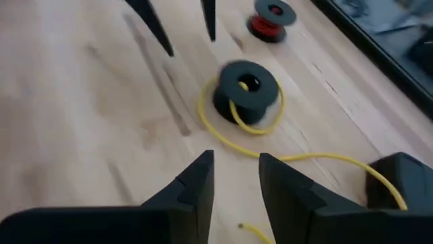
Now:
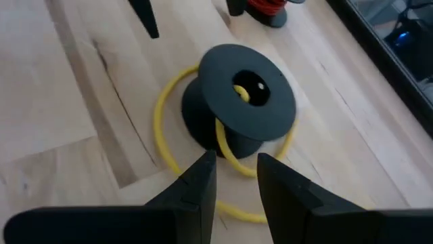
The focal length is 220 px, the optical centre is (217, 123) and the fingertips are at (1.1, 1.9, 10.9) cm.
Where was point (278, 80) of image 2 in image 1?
[267, 77]
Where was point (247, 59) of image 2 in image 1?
[248, 67]
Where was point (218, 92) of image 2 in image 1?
[229, 86]
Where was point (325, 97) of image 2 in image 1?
[315, 88]
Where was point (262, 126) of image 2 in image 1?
[256, 102]
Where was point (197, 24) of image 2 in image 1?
[218, 48]
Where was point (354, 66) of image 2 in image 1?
[348, 64]
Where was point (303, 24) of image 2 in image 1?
[300, 37]
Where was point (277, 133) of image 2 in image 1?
[263, 105]
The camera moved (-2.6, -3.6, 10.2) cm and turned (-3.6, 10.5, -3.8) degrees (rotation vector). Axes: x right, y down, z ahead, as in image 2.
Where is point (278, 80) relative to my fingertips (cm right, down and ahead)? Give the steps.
Same point in image 1: (267, 77)
Lens distortion: small
Corrected for the turn = (267, 77) rotated by (3.6, -10.5, 3.8) degrees = (230, 66)
Disparity in x = 230 − 278 = -48 px
Pixels from centre = 230 − 217 = 13 px
Depth = (focal length × move right − pixels from centre × move ahead) ÷ disparity = (220 × (-2.6) − 13 × 10.2) ÷ (-48) = (-572 − 132.6) ÷ (-48) = -704.6 ÷ (-48) = 14.7 cm
Right of the camera = (x − centre x) × depth ÷ focal length = (278 − 217) × 14.7 ÷ 220 = 4.1 cm
Down from the camera = (y − centre y) × depth ÷ focal length = (80 − 123) × 14.7 ÷ 220 = -2.9 cm
From the fingertips = (right, down, depth) − fingertips = (4.1, -2.9, 14.7) − (1.1, 1.9, 10.9) = (3.0, -4.8, 3.8) cm
Is that point where the fingertips would close? no
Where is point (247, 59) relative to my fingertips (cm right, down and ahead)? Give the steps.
Same point in image 1: (248, 67)
Lens distortion: small
Corrected for the turn = (248, 67) rotated by (3.6, -10.5, 3.8) degrees = (212, 54)
Disparity in x = 212 − 247 = -35 px
Pixels from centre = 212 − 217 = -5 px
Depth = (focal length × move right − pixels from centre × move ahead) ÷ disparity = (220 × (-2.6) − (-5) × 10.2) ÷ (-35) = (-572 − (-51)) ÷ (-35) = -521 ÷ (-35) = 14.9 cm
Right of the camera = (x − centre x) × depth ÷ focal length = (247 − 217) × 14.9 ÷ 220 = 2.0 cm
Down from the camera = (y − centre y) × depth ÷ focal length = (59 − 123) × 14.9 ÷ 220 = -4.3 cm
From the fingertips = (right, down, depth) − fingertips = (2.0, -4.3, 14.9) − (1.1, 1.9, 10.9) = (0.9, -6.2, 4.0) cm
Is that point where the fingertips would close? no
